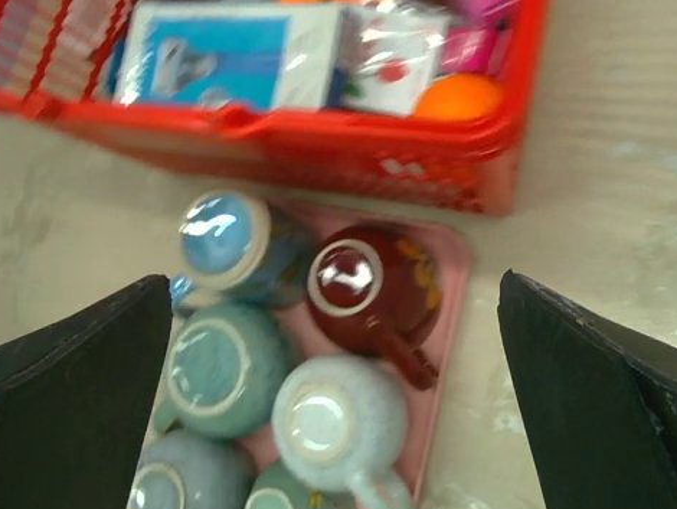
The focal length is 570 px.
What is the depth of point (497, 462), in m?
0.419
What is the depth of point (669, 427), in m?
0.072
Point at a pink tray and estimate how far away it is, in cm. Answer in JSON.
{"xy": [444, 242], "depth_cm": 47.7}
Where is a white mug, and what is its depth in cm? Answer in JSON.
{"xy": [342, 408], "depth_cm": 38.3}
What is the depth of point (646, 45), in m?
0.465
